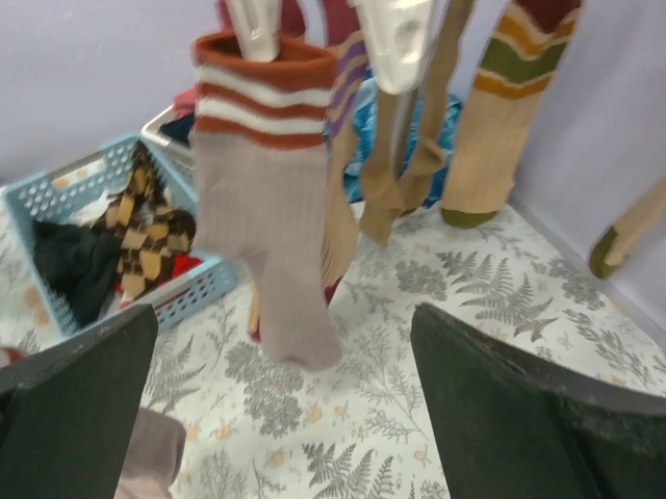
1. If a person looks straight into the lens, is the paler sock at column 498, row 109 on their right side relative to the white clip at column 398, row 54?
no
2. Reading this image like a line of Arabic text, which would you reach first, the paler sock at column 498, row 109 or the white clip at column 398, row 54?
the paler sock
